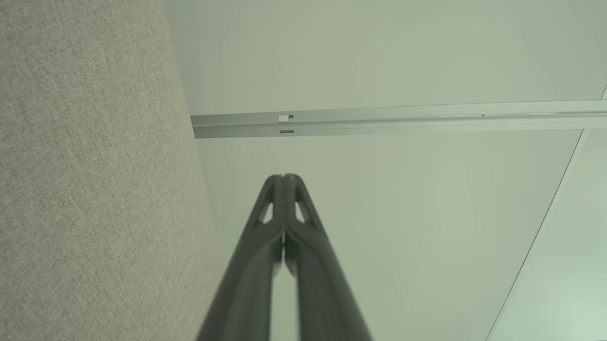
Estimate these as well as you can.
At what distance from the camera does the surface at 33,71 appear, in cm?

14.6

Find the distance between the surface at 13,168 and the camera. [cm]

13.5

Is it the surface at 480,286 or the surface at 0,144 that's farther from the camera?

surface at 480,286

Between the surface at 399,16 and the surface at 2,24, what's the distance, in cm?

63.6

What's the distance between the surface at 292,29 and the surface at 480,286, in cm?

99.3

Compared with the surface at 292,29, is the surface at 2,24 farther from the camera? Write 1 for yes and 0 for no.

0

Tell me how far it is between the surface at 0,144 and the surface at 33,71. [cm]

4.5

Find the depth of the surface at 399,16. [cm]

61.4

